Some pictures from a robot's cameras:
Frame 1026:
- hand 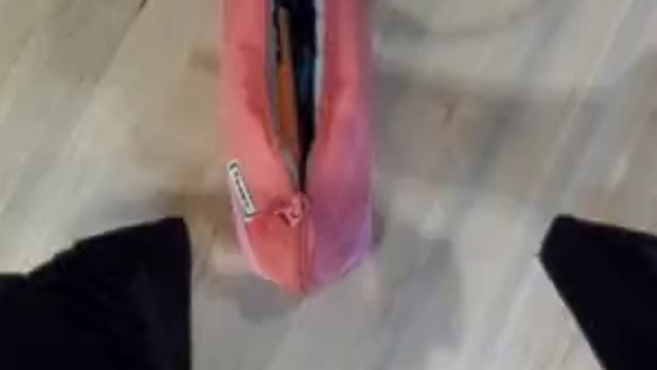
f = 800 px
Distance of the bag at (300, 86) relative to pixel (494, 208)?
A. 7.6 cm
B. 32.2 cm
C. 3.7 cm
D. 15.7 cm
D

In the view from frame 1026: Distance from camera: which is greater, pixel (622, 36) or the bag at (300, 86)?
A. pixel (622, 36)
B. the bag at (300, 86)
A

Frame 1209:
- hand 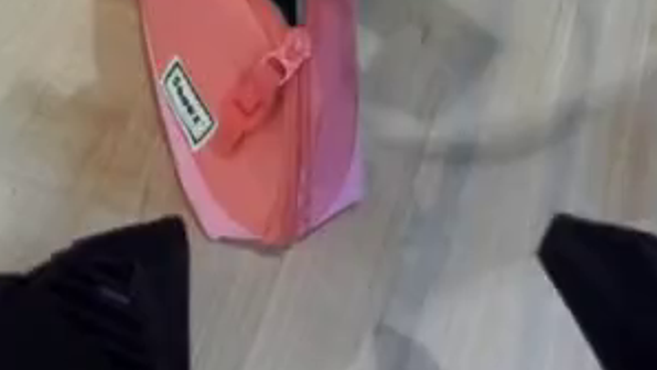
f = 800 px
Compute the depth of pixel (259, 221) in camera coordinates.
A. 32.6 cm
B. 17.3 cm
A

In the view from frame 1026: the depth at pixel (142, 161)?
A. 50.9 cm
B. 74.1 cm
A

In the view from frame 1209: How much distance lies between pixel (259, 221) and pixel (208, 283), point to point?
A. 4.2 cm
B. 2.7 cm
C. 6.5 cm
A

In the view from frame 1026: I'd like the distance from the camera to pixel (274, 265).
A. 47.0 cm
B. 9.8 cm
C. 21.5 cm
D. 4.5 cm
A

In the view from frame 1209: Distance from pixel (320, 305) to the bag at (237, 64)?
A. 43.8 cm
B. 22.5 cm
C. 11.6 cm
C

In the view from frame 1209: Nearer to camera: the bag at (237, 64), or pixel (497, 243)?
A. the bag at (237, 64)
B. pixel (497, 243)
A

